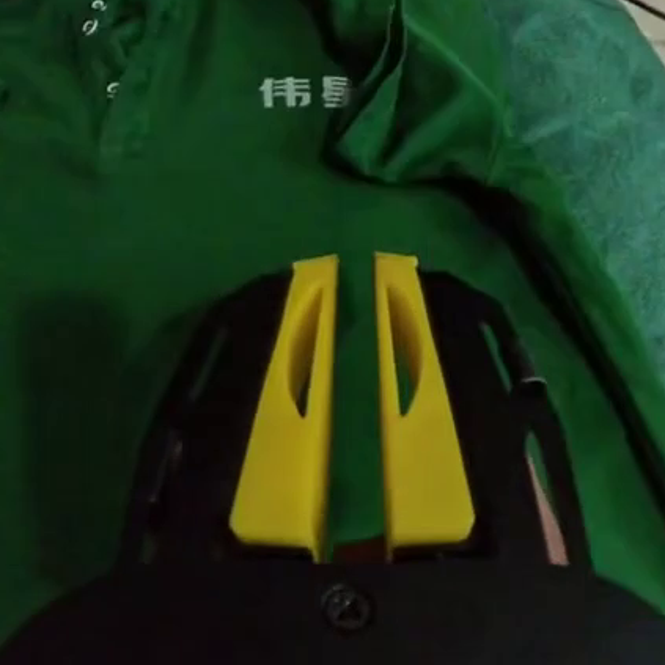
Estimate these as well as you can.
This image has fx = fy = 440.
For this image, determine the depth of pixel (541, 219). about 27.8 cm
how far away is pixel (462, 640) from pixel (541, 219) about 29.1 cm
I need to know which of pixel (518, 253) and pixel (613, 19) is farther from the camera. pixel (613, 19)
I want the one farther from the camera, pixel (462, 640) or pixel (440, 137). pixel (440, 137)
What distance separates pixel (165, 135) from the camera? about 29.6 cm
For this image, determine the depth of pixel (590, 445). about 26.7 cm
